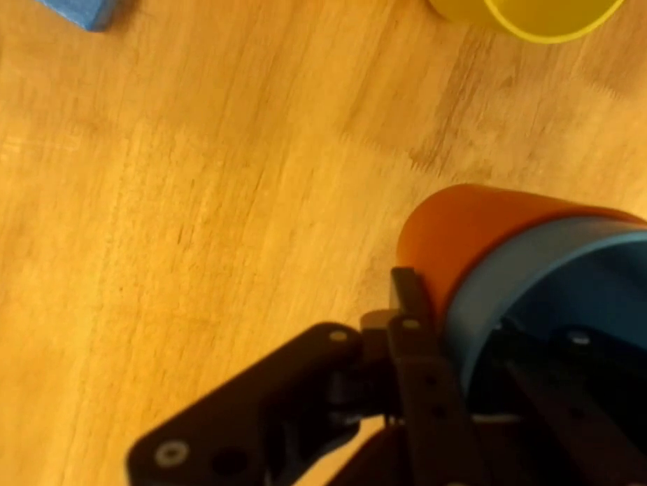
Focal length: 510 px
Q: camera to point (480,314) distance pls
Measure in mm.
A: about 120 mm
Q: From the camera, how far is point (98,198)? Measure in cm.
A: about 28.1 cm
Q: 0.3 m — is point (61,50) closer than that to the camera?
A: yes
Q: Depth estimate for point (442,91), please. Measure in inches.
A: about 11.7 in
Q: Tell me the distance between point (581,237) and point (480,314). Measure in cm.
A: about 3.0 cm
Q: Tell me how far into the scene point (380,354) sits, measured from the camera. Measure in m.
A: about 0.123 m
